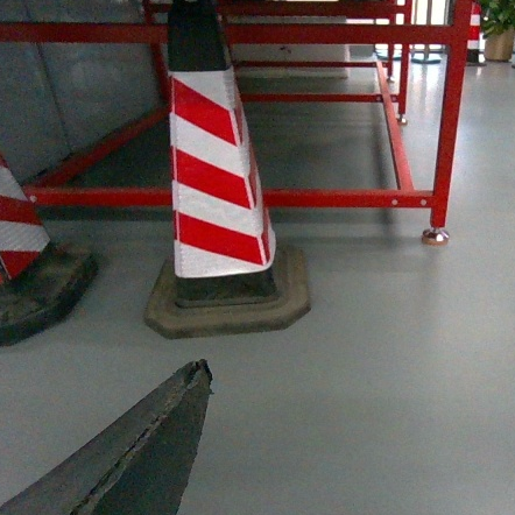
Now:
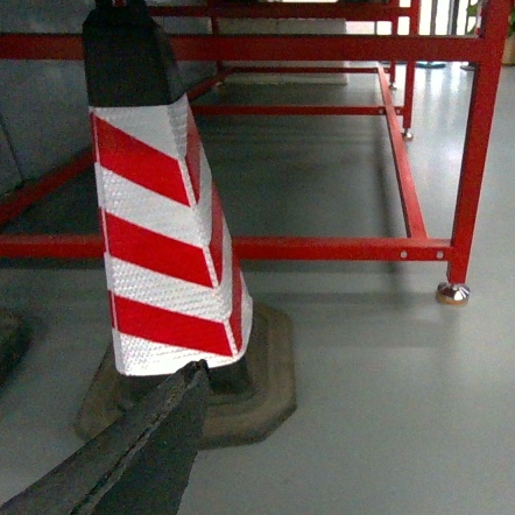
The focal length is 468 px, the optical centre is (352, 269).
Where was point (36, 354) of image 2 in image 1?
[104, 277]
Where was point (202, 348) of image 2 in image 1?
[240, 257]
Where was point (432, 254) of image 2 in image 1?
[418, 202]
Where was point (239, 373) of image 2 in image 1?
[267, 280]
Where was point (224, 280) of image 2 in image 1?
[257, 206]
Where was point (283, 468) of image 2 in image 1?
[302, 344]
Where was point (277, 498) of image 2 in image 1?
[299, 360]
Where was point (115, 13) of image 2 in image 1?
[190, 5]
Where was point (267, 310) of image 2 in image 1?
[286, 247]
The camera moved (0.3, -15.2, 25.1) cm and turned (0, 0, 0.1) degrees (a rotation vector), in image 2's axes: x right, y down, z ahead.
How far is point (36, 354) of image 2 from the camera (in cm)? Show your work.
Match in image 1: (104, 277)
Lens distortion: small
Corrected for the turn = (104, 277) rotated by (0, 0, -0.1) degrees = (104, 277)
Disparity in y = 277 − 354 = -77 px
Pixels from centre = 277 − 269 = 8 px
Depth = (focal length × move down − pixels from centre × move ahead) / disparity = (468 × (-15.2) − 8 × 25.1) / (-77) = (-7113.6 − 200.8) / (-77) = -7314.4 / (-77) = 95.0 cm
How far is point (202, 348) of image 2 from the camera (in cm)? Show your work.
Match in image 1: (240, 257)
Lens distortion: small
Corrected for the turn = (240, 257) rotated by (0, 0, -0.1) degrees = (240, 257)
Disparity in y = 257 − 348 = -91 px
Pixels from centre = 257 − 269 = -12 px
Depth = (focal length × move down − pixels from centre × move ahead) / disparity = (468 × (-15.2) − (-12) × 25.1) / (-91) = (-7113.6 − (-301.2)) / (-91) = -6812.4 / (-91) = 74.9 cm
